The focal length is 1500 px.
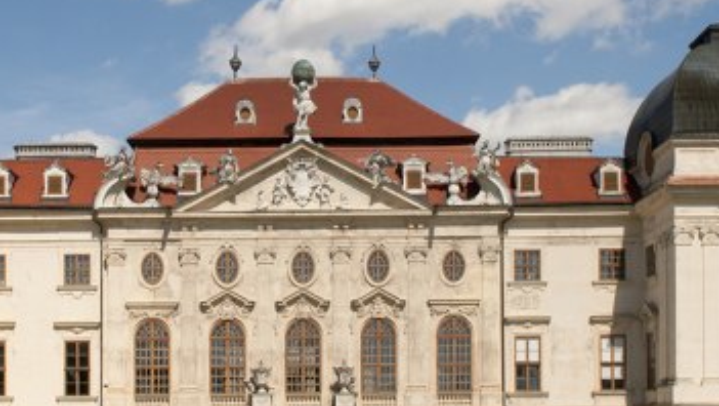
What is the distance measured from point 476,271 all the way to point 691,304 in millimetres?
8080

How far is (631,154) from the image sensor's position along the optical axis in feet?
193

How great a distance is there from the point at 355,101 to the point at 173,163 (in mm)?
7495

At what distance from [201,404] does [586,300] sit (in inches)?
583

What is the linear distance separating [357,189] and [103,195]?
9424mm

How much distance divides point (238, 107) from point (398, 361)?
1175 centimetres

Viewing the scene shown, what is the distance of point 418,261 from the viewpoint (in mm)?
55541

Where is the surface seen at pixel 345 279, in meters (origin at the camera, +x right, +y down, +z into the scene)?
(-0.54, 2.84, 55.38)

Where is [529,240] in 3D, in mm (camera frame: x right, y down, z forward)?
(6351, 1420, 56466)

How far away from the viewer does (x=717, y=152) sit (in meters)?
52.5

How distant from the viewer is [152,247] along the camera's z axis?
5544cm

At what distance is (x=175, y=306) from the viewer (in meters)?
55.1

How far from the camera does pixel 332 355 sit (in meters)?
55.1

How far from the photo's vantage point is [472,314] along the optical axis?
55632 mm

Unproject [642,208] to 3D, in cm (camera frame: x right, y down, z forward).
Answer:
(1036, 19, 5557)

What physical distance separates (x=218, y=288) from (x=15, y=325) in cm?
780

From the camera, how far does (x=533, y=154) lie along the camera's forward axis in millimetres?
59219

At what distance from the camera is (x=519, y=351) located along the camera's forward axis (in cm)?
5609
